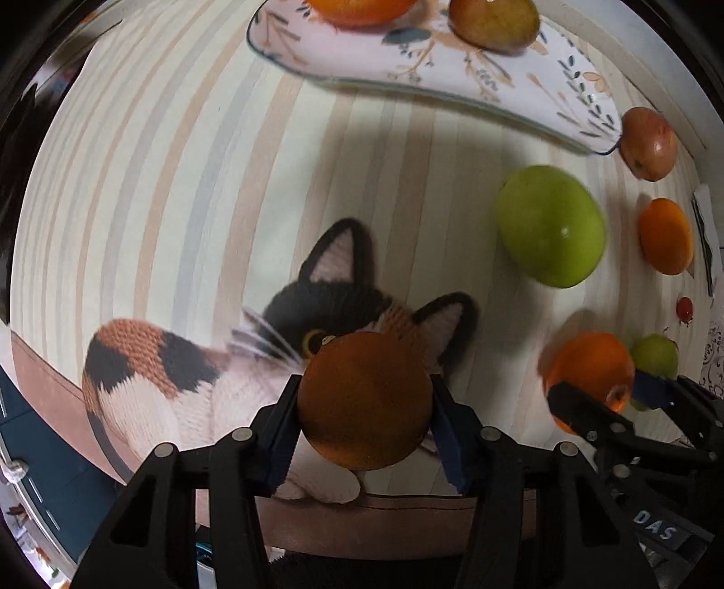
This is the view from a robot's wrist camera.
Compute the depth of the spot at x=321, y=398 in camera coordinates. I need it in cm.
It's 8.6 cm away.
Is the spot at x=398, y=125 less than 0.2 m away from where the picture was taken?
Yep.
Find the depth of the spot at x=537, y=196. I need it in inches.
The camera is 3.7 in from the spot at x=537, y=196.
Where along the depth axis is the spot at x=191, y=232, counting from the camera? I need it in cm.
I'd say 12.6 cm.
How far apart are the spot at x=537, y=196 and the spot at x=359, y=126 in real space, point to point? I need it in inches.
Estimated: 3.8 in.
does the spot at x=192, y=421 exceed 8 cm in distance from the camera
Yep.
